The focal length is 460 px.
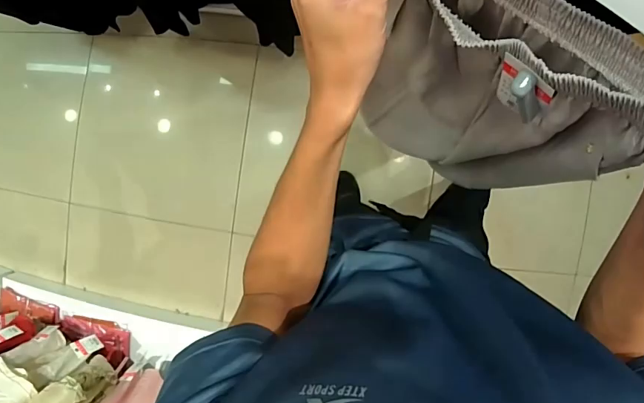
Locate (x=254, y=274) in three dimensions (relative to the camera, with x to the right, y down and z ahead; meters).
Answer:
(-0.062, 0.067, 0.413)

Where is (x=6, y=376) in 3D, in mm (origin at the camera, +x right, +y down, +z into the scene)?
(-613, 353, 687)

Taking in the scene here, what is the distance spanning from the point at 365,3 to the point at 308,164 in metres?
0.130

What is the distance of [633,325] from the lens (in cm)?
31.0

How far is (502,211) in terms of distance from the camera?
5.433ft

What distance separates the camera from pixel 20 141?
4.971 ft

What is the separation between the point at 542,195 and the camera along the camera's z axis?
164.5cm

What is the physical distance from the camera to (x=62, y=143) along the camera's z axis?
1.501 metres

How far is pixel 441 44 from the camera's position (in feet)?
1.197

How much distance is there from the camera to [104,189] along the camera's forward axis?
1.498 m

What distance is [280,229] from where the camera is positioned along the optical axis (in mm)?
382

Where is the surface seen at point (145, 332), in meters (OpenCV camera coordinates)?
(-0.594, 0.447, 1.418)

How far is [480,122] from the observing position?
44.3 centimetres

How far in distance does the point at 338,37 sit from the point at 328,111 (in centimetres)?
5.6
